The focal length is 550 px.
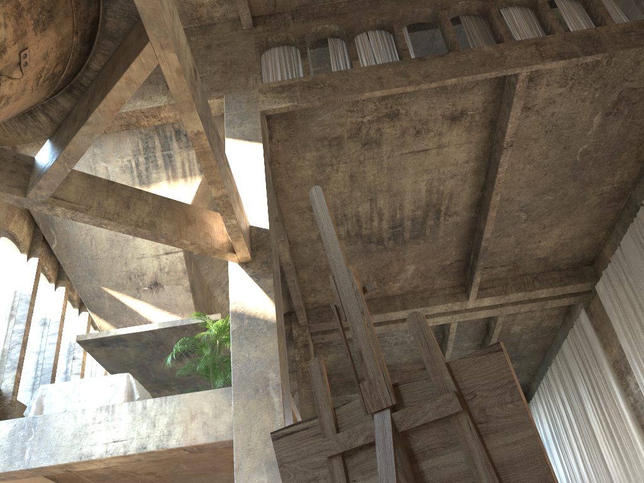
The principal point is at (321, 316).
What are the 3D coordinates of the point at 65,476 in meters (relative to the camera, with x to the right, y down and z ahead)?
(-4.14, 2.59, 8.94)

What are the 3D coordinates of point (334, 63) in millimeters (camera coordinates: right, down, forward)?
(238, -4675, 10212)

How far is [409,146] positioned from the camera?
11.0 metres

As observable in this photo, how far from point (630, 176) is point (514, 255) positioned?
3.25 metres

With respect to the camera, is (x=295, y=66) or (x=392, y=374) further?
(x=392, y=374)

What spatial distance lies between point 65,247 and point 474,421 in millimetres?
10422

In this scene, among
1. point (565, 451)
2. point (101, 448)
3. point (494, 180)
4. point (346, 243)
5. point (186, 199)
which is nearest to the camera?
point (101, 448)

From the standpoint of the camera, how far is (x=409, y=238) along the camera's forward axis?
44.4 feet

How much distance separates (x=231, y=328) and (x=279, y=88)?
4.70 metres

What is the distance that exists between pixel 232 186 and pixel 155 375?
5.67 metres

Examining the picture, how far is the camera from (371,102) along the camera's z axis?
10037 mm

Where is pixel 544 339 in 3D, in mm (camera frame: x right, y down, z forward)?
(7739, 800, 19185)

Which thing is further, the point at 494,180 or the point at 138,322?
the point at 494,180

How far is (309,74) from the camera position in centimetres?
959

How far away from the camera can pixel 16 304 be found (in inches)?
378

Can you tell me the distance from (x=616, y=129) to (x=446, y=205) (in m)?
3.66

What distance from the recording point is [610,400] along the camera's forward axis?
15232 mm

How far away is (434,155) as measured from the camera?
11.3 m

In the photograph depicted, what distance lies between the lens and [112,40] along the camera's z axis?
545cm

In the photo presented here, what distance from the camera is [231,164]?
867 cm

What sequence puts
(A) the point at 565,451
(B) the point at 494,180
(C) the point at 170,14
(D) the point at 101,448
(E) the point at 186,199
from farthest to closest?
(A) the point at 565,451, (B) the point at 494,180, (E) the point at 186,199, (D) the point at 101,448, (C) the point at 170,14

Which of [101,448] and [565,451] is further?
[565,451]

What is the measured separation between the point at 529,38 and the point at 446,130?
2.07 meters
